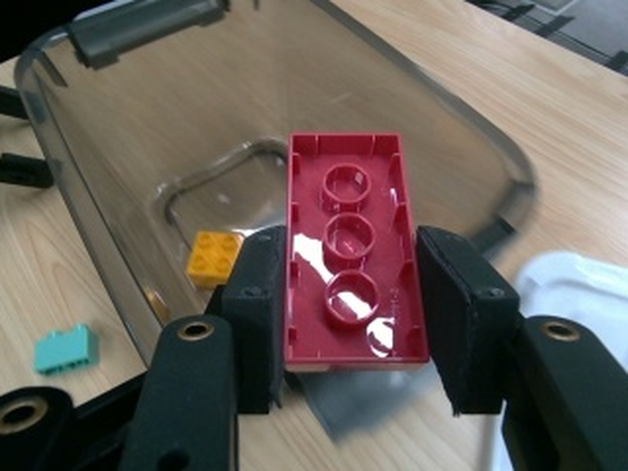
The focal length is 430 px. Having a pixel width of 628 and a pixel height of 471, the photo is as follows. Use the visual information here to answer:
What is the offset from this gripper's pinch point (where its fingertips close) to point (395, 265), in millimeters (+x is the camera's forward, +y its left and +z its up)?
(-6, -11, -1)

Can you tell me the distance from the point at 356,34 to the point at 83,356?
239 millimetres

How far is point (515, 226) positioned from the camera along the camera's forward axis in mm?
156

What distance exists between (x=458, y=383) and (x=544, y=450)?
17 mm

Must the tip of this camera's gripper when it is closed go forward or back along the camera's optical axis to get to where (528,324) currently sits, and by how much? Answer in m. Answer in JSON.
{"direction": "back", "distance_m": 0.042}

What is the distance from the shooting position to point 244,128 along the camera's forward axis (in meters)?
0.35

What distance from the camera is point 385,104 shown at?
9.11 inches

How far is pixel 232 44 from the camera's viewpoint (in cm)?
29.0

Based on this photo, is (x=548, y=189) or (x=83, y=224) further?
(x=548, y=189)

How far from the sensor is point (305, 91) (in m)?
0.30

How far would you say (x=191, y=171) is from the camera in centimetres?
34.2

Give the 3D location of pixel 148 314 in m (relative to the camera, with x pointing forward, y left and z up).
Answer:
(0.141, 0.055, -0.026)

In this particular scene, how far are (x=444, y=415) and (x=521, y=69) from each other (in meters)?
0.32

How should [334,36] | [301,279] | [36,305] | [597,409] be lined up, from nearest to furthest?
[597,409]
[301,279]
[334,36]
[36,305]

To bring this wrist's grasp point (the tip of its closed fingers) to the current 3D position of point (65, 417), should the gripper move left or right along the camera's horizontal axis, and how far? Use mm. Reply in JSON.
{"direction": "left", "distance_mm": 42}

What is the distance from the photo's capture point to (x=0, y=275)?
30.0 cm

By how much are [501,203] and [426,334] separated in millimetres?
96

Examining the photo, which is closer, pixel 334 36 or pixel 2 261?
pixel 334 36

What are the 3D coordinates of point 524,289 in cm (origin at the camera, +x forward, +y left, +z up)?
(26.8, -13.3, -3.4)

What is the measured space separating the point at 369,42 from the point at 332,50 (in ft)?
0.12

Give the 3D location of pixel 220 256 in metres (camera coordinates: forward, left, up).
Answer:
(0.272, 0.059, -0.013)

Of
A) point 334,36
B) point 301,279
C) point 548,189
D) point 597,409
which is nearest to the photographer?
point 597,409

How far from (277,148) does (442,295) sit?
28.7 centimetres

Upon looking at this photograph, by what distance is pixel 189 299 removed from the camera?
285mm

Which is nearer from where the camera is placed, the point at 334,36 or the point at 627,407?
the point at 627,407

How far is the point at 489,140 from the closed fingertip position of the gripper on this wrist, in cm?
10.2

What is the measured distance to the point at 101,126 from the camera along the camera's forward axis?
269 mm
